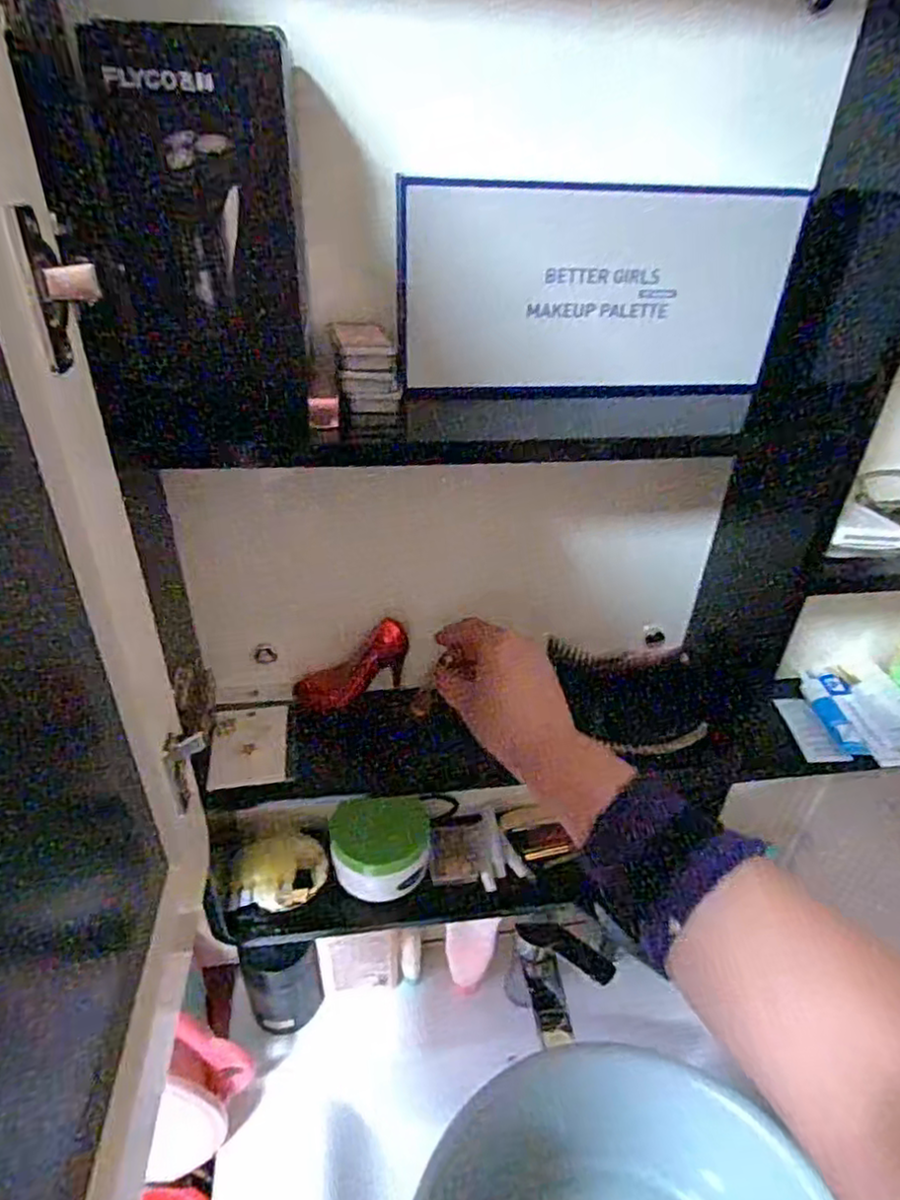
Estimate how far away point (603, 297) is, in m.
0.399
